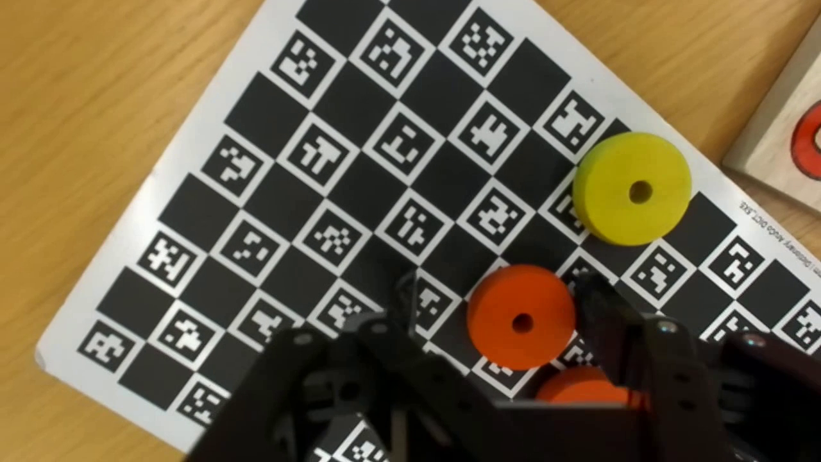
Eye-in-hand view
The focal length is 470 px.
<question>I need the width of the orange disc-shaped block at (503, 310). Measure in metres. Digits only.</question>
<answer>0.036</answer>
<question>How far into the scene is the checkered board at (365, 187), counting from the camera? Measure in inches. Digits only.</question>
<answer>6.2</answer>
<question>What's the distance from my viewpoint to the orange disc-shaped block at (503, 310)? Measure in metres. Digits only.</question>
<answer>0.158</answer>
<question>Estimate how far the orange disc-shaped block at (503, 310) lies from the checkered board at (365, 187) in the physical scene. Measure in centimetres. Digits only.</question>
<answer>6.2</answer>
